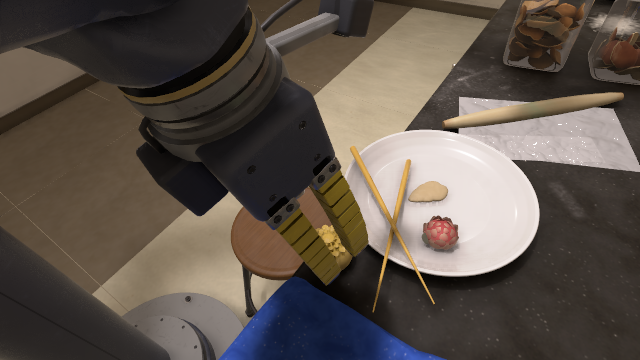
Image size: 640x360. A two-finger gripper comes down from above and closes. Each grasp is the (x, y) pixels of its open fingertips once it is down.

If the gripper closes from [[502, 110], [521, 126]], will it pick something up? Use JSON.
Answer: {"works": true}

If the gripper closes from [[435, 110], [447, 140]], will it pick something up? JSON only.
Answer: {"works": false, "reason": "off_balance"}

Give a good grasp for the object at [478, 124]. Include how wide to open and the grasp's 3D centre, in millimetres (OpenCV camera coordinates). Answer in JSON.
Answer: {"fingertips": [[504, 104], [523, 133]], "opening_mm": 63, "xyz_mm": [263, -83, 468]}

